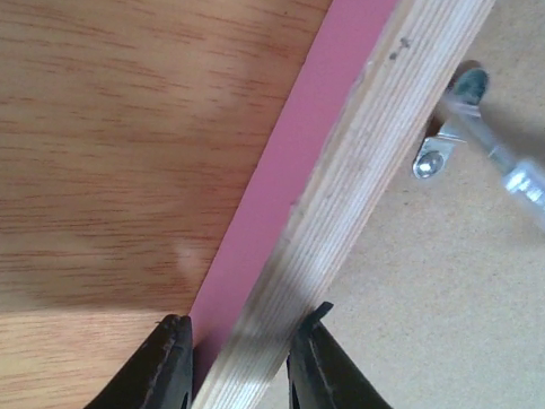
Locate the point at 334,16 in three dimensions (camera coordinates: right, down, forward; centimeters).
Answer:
(1.1, -3.3, 7.7)

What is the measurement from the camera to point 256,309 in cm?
8.3

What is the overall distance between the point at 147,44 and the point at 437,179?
7.3cm

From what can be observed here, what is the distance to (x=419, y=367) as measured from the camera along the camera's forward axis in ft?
0.488

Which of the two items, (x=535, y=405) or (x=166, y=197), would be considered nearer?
(x=166, y=197)

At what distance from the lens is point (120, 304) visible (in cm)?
9.8

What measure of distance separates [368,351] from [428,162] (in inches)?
2.44

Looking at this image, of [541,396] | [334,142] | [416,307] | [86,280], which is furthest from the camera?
[541,396]

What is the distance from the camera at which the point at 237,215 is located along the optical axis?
9.4cm

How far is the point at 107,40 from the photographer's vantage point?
6.9cm

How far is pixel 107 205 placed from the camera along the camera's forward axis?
0.277ft

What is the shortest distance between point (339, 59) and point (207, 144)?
0.095 feet

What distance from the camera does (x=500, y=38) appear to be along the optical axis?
0.093m

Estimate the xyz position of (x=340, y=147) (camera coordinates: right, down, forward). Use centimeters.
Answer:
(1.1, -0.9, 7.2)

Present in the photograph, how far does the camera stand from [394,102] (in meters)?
0.072

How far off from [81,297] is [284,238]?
49 millimetres

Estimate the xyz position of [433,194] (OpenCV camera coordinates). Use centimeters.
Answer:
(3.9, -0.2, 11.0)

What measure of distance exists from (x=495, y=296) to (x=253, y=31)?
0.114 m

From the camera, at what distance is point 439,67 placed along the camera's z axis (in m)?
0.072

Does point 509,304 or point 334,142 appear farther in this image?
point 509,304

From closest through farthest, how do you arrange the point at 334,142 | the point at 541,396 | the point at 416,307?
the point at 334,142
the point at 416,307
the point at 541,396

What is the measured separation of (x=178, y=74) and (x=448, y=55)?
0.045 metres

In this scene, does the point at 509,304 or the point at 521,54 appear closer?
the point at 521,54
